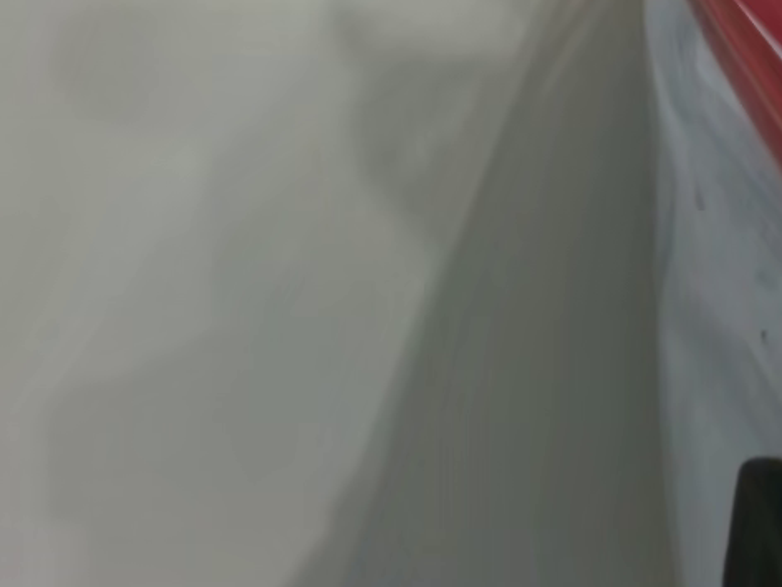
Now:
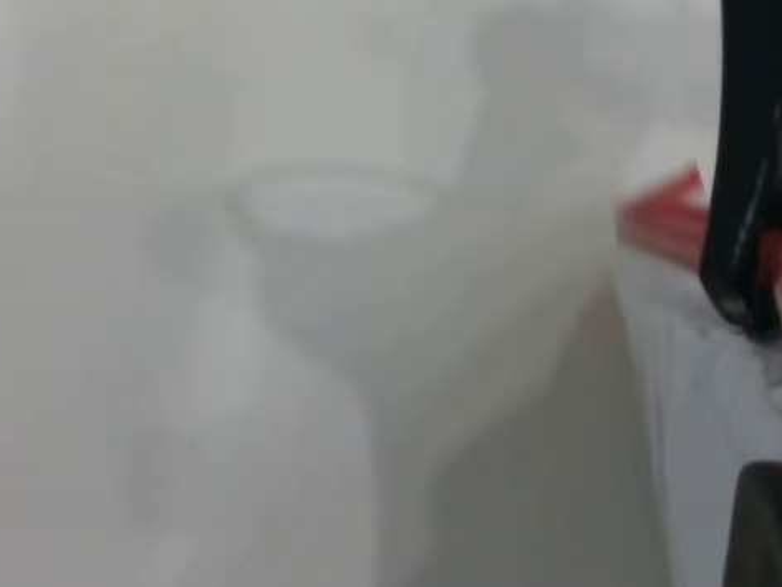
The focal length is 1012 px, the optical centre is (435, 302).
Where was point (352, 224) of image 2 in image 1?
out of view
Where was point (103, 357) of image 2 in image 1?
out of view
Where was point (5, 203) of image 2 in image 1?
out of view
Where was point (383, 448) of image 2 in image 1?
[469, 57]
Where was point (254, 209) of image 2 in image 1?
out of view
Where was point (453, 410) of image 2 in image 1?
[552, 42]
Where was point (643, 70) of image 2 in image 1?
out of view
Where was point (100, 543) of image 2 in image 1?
[125, 51]
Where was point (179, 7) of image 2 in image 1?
out of view
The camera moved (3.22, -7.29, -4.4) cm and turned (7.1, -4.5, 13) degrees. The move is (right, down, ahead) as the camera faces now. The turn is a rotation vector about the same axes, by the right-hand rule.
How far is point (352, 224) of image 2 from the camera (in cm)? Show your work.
Match in image 1: out of view, so can't triangulate
Estimated depth ~ 33.0 cm
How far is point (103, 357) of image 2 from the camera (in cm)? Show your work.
Match in image 1: out of view, so can't triangulate
Estimated depth ~ 28.7 cm
